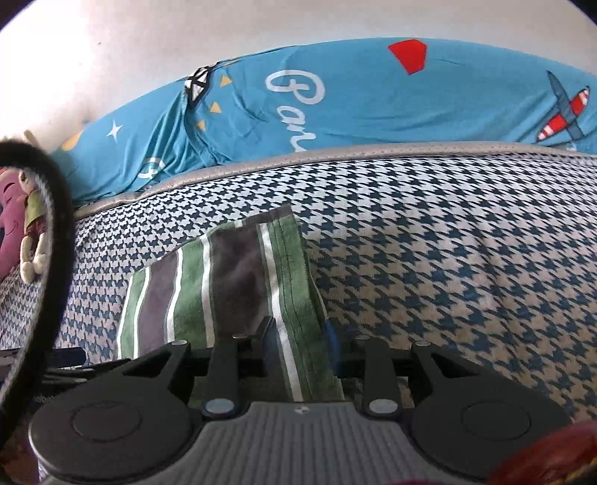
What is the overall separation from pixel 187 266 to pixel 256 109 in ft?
0.900

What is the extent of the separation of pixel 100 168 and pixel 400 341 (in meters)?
0.594

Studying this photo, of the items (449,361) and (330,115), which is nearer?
(449,361)

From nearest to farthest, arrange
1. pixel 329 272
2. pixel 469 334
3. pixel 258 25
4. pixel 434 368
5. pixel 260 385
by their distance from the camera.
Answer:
1. pixel 434 368
2. pixel 260 385
3. pixel 469 334
4. pixel 329 272
5. pixel 258 25

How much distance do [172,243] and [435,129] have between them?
38.0 cm

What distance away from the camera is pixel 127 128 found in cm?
39.5

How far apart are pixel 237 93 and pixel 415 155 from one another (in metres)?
0.266

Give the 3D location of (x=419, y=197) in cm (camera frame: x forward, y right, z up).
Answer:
(26.8, 12.3, 6.3)

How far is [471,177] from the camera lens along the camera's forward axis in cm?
27.5

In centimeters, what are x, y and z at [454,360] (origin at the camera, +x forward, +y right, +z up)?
(7.3, 4.7, -3.1)

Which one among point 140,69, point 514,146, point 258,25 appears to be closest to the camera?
point 514,146

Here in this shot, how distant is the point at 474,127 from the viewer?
0.313 metres

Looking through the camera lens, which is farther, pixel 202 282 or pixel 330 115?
pixel 330 115

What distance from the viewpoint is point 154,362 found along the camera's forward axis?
7.6 cm

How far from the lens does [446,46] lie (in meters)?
0.270

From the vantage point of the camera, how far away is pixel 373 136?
35.3 centimetres

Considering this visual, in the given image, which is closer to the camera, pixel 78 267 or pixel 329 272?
pixel 329 272

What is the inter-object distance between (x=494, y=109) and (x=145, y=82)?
24.07 inches

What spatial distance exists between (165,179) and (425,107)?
42.9 centimetres

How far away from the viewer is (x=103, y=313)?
26.4 centimetres

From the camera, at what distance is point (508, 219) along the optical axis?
21.9cm

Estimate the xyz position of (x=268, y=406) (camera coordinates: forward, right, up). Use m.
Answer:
(0.057, -0.007, -0.033)

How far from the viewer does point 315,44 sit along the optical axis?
12.21 inches
